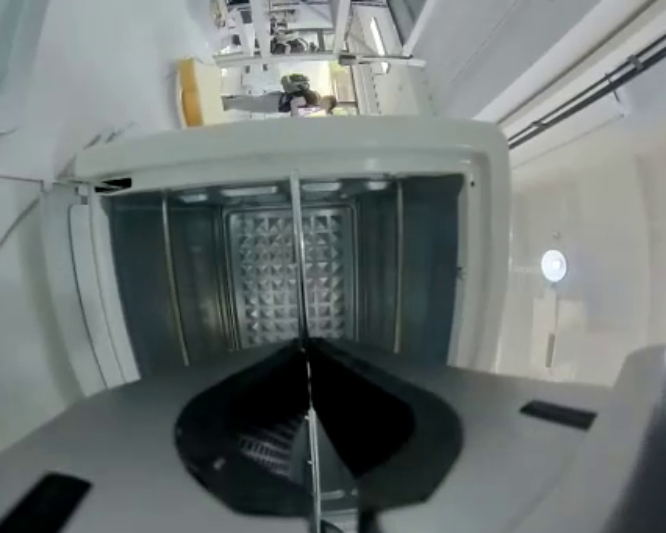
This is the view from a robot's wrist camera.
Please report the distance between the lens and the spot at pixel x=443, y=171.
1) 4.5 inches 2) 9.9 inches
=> 1
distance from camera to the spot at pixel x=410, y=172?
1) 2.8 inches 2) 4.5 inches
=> 2
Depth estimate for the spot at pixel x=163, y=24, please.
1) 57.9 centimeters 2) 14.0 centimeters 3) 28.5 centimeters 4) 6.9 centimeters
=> 2
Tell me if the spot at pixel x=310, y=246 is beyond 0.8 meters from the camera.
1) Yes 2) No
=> 2
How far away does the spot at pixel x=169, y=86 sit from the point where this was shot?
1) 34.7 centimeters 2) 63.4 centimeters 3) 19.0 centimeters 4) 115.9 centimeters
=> 3
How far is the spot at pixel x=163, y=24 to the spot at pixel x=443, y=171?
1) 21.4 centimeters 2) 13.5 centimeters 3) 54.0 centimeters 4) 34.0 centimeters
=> 4
